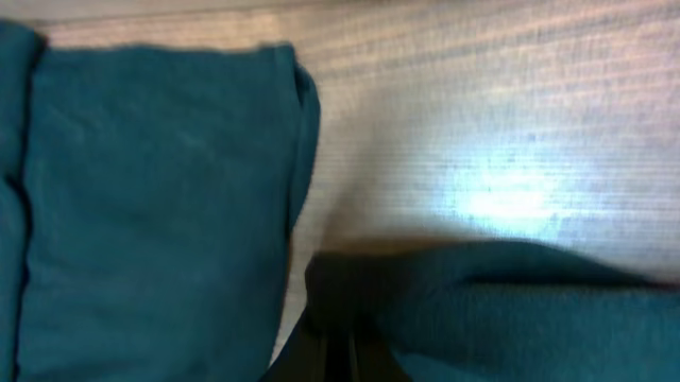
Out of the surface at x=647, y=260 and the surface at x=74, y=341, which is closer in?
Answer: The surface at x=647, y=260
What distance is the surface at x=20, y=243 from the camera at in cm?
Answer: 21.8 cm
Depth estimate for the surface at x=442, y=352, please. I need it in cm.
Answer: 17.5 cm
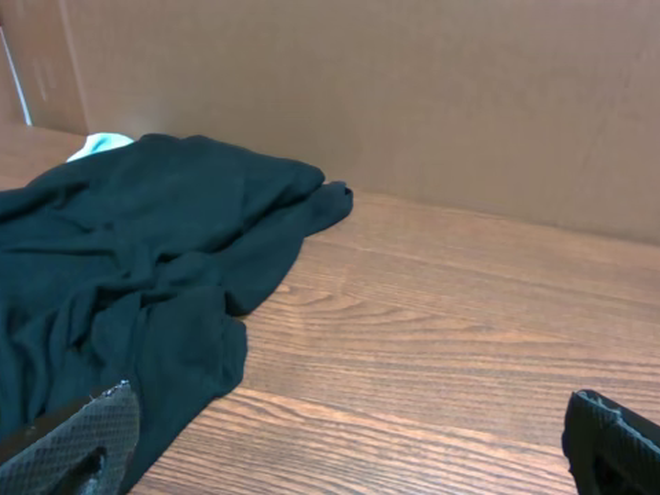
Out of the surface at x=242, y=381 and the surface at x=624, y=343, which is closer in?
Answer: The surface at x=242, y=381
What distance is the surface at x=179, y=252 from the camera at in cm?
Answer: 37.0 cm
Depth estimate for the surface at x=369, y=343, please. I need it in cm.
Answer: 35.4 cm
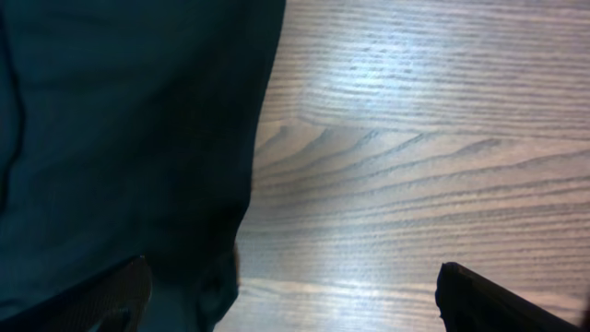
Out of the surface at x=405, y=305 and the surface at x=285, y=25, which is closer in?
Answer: The surface at x=285, y=25
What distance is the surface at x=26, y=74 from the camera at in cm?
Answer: 18.4 cm
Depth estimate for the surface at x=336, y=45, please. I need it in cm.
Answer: 19.1 cm
